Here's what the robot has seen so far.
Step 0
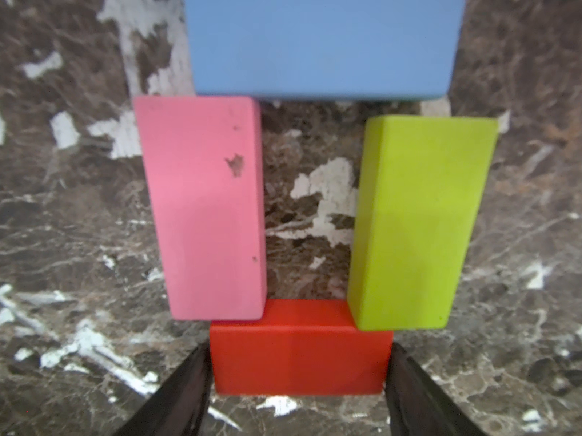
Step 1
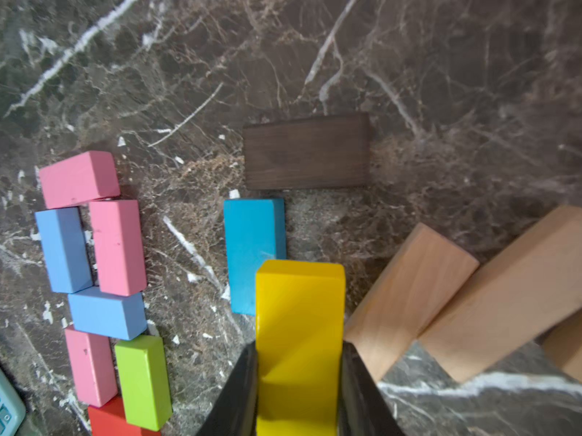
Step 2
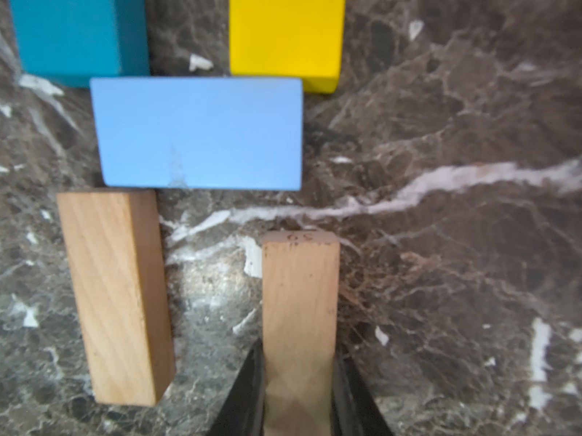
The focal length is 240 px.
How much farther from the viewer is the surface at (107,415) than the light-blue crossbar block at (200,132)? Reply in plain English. Around 1.7 inches deeper.
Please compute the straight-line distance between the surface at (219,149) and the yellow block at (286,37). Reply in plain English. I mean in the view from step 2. 1.3 inches or so.
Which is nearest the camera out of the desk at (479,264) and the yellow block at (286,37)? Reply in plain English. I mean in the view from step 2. The yellow block is closer to the camera.
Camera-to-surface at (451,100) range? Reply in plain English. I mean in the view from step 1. The surface at (451,100) sits about 4.0 inches away.
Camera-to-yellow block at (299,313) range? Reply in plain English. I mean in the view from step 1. 3.1 inches.
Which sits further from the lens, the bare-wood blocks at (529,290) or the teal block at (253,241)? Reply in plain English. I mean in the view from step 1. Probably the teal block.
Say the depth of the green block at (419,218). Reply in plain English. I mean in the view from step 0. Roughly 2.6 inches.
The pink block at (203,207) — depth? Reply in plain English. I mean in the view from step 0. Somewhere near 2.6 inches.
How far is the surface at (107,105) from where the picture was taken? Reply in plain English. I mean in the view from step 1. 6.7 inches.
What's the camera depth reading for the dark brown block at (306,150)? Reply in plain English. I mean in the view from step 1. Somewhere near 4.4 inches.
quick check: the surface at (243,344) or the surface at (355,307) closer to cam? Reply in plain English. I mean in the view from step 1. Going with the surface at (355,307).
